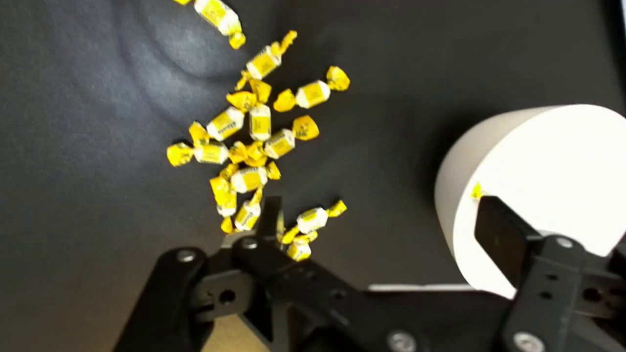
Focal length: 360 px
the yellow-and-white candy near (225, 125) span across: 1.7 cm.
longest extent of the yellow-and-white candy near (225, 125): 3.0 cm.
